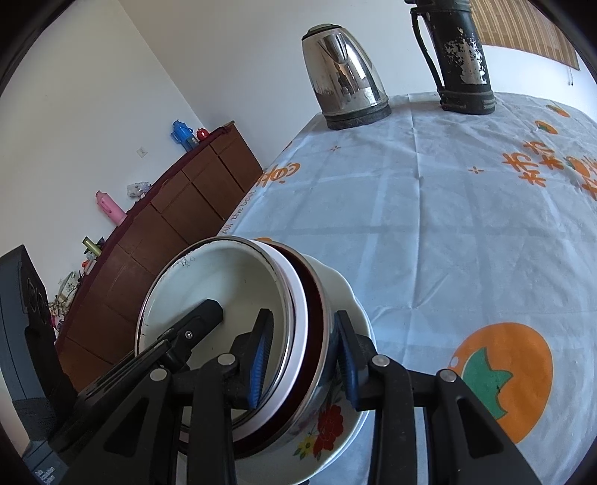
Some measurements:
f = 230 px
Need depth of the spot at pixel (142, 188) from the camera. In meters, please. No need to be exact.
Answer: About 1.64 m.
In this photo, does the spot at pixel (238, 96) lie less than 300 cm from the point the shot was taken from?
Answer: Yes.
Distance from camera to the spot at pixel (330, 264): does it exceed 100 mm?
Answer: Yes.
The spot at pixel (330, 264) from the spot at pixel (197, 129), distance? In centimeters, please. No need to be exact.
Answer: About 264 cm.
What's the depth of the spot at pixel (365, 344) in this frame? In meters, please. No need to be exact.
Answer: About 0.09 m.
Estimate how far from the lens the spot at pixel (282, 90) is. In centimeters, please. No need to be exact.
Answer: About 157 cm.
